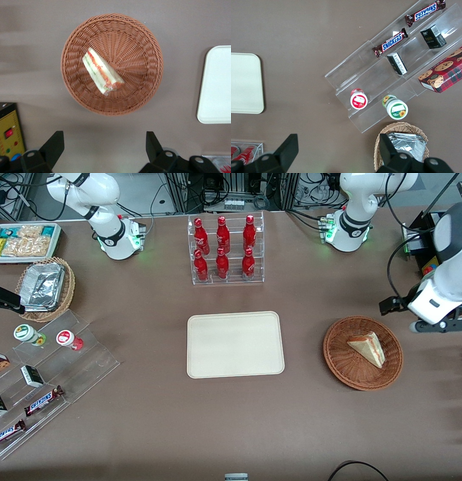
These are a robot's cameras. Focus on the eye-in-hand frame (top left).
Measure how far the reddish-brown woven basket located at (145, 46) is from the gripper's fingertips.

around 0.319 meters

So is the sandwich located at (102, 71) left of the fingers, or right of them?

left

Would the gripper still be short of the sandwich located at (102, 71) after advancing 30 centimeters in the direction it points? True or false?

false

